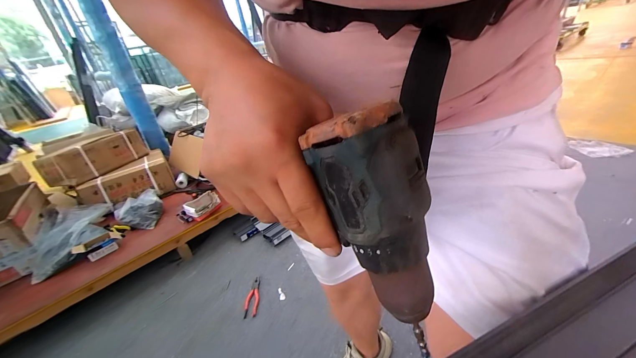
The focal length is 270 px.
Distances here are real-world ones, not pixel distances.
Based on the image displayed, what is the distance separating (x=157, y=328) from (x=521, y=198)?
1227 mm

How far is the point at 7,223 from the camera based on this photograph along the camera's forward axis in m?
1.057

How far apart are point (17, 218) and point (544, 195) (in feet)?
5.528

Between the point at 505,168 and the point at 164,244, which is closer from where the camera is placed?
the point at 505,168

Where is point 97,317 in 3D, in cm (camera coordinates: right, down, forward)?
(-84.9, 53.1, 104.0)

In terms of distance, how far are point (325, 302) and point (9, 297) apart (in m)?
1.197

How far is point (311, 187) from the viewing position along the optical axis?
0.164m

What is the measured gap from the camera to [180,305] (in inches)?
43.58

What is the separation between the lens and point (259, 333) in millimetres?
961

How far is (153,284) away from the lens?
1201 mm

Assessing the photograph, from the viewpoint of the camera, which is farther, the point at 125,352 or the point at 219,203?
the point at 219,203

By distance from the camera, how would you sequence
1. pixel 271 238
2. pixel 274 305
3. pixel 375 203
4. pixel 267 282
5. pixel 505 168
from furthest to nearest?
pixel 271 238
pixel 267 282
pixel 274 305
pixel 505 168
pixel 375 203

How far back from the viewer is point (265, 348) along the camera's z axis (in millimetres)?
910

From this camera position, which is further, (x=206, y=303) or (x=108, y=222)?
(x=108, y=222)

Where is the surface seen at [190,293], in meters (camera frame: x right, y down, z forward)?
(-0.546, 0.489, 1.158)

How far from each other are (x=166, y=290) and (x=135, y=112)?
1.367 meters

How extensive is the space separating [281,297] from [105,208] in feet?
3.666

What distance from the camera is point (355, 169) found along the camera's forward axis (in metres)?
0.139

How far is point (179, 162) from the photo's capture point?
1.813m

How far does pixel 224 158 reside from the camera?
17.3cm

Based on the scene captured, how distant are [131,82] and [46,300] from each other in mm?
1378

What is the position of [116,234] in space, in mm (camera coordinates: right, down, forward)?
(-953, 264, 1279)

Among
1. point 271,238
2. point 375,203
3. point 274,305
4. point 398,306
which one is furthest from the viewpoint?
point 271,238
